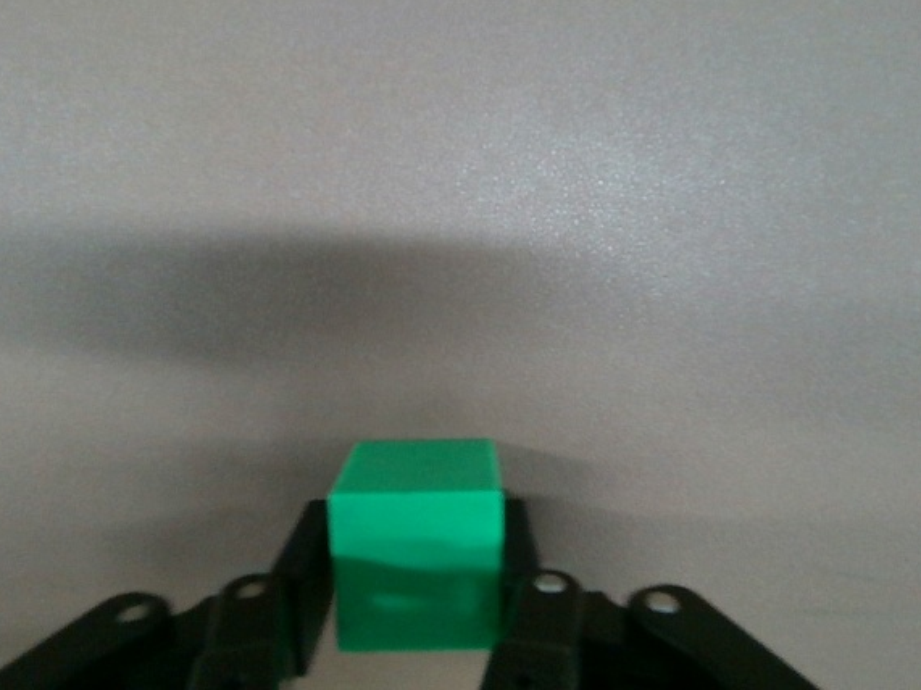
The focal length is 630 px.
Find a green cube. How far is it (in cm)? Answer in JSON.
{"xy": [418, 553], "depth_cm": 12.6}
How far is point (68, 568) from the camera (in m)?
0.16
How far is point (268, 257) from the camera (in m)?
0.15
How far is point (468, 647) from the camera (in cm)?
12.8
